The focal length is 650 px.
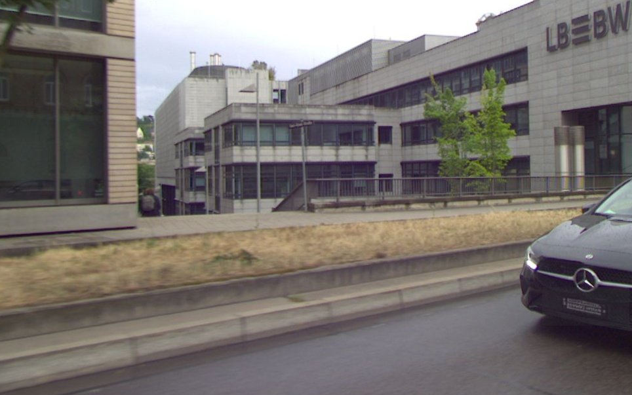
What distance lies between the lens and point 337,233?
35.5 feet

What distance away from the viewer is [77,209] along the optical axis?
14142mm

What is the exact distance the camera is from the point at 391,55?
69.9 metres

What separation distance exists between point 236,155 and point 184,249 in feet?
159

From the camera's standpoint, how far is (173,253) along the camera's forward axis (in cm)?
817

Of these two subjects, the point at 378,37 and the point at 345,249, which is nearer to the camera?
the point at 345,249

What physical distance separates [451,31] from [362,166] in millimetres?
15667

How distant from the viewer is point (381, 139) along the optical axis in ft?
220

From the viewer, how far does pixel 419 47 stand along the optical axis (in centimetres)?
6334

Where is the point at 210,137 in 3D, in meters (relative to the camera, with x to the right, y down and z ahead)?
(-11.11, -6.14, 68.57)

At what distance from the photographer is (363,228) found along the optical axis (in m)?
11.5

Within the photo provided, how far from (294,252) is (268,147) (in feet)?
166

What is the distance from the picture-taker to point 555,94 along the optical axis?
41.5 meters

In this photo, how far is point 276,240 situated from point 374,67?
204ft

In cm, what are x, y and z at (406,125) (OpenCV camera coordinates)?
(883, -674, 6265)

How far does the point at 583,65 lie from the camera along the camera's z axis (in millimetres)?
38953

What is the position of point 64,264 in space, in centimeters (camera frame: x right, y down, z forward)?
(-288, 74, 762)

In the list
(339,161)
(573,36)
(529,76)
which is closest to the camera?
(573,36)

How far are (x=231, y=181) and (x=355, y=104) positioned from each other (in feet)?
43.8

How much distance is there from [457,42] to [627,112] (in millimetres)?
18270

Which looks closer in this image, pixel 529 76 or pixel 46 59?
pixel 46 59

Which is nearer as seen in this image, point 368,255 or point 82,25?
point 368,255

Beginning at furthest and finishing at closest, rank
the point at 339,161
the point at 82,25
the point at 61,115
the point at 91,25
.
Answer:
the point at 339,161 > the point at 82,25 > the point at 91,25 > the point at 61,115
